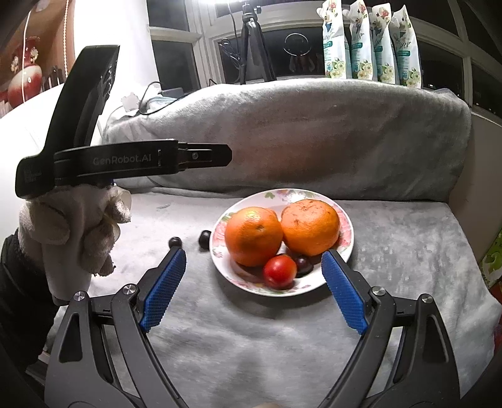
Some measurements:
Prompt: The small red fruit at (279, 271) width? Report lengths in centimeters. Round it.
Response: 3 cm.

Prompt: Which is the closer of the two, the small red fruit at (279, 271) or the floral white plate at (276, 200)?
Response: The small red fruit.

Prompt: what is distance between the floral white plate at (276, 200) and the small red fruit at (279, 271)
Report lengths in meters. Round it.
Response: 0.15 m.

